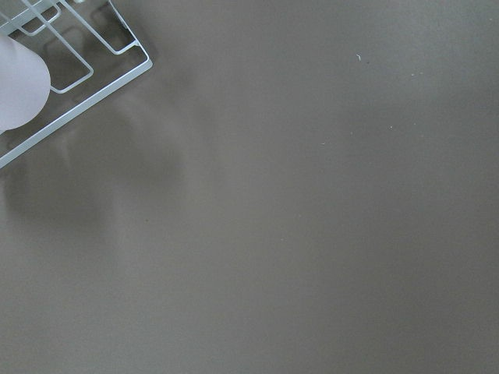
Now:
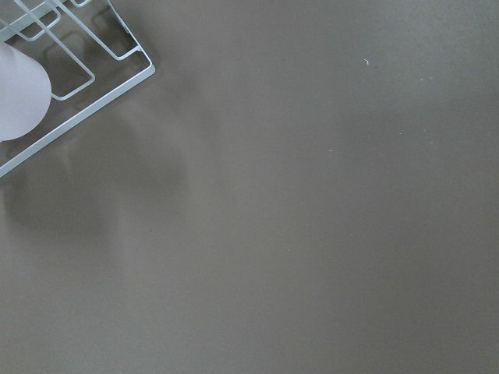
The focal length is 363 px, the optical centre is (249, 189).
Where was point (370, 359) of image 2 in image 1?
[361, 347]
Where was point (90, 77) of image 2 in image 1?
[88, 71]
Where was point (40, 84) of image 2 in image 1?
[40, 77]
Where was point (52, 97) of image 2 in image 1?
[51, 90]
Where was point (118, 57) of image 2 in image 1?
[116, 51]
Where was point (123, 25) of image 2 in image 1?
[121, 20]
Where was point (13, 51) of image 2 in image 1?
[15, 44]
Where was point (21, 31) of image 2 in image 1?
[22, 26]
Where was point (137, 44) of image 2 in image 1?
[135, 39]
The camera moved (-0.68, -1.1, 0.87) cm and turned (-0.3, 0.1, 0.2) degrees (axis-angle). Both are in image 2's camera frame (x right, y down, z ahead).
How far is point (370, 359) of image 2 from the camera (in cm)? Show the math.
Match in image 1: (361, 347)
Lens distortion: small
With the camera's turn undone = (361, 347) rotated by (0.3, -0.1, -0.2) degrees = (361, 344)
Shift in y = 344 - 359 = -15 px
Pixels from centre = 344 - 189 = 155 px
Depth = (focal length · move down - pixels from centre · move ahead) / shift = (363 · (-1.1) - 155 · 0.87) / (-15) = (-399.3 - 134.85) / (-15) = -534.15 / (-15) = 35.6 cm
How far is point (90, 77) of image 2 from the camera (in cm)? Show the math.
Match in image 1: (88, 71)
Lens distortion: small
With the camera's turn undone = (88, 71) rotated by (0.3, -0.1, -0.2) degrees = (87, 69)
Shift in y = 69 - 77 = -8 px, too small to triangulate
Estimated depth ≈ 38.7 cm
